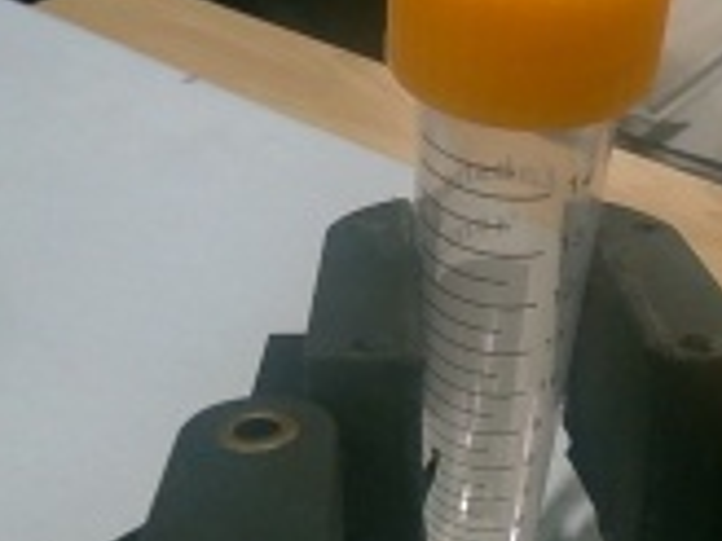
Q1. which is deeper the spot at pixel 248,279 or the capped tube at 499,270
(A) the spot at pixel 248,279
(B) the capped tube at 499,270
A1. A

Q2. Estimate the camera's range to the spot at pixel 490,371.
(A) 156 mm
(B) 91 mm
(C) 53 mm
A2. B

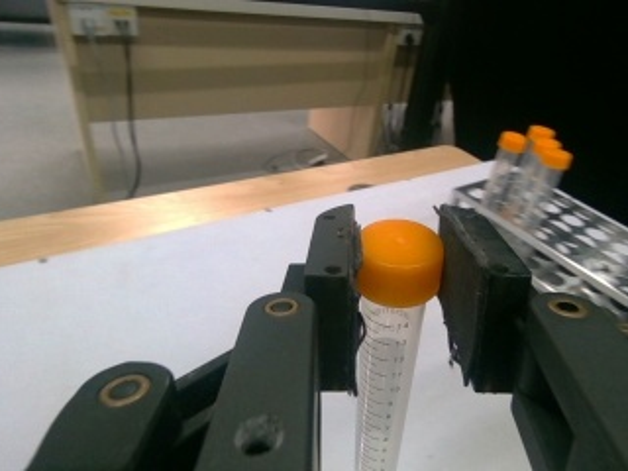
Q3. which is deeper the spot at pixel 212,261 or the spot at pixel 475,65
(A) the spot at pixel 212,261
(B) the spot at pixel 475,65
A3. B

Q4. Estimate the camera's range to the spot at pixel 503,350.
(A) 192 mm
(B) 76 mm
(C) 121 mm
A4. B

